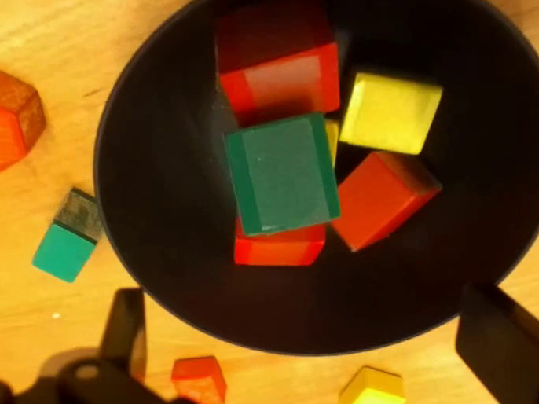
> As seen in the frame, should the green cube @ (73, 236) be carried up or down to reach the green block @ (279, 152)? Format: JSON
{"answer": "up"}
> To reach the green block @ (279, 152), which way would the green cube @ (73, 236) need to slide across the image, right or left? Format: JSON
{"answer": "right"}
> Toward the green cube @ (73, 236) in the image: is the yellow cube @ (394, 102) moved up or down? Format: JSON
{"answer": "down"}
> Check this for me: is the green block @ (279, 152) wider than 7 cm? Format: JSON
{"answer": false}
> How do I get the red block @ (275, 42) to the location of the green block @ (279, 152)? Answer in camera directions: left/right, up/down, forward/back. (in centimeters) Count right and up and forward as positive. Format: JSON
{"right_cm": 0, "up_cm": -4, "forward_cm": 0}
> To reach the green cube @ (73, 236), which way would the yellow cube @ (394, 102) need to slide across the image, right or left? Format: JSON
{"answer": "left"}
